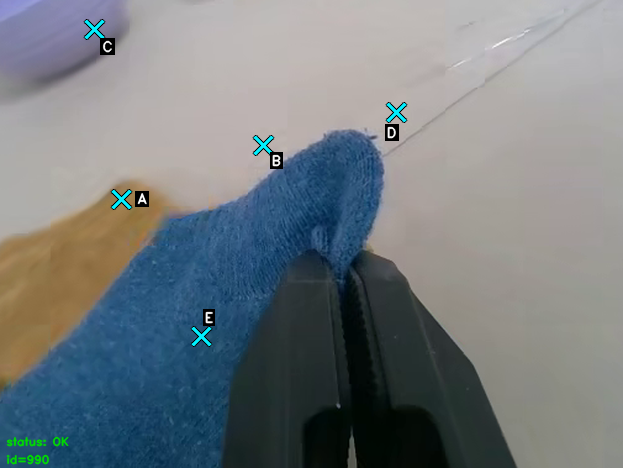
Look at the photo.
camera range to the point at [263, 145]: 19.9 cm
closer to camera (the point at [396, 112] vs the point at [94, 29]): The point at [396, 112]
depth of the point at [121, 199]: 19.4 cm
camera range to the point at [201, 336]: 10.6 cm
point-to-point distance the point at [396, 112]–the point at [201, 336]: 12.0 cm
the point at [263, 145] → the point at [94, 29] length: 20.1 cm
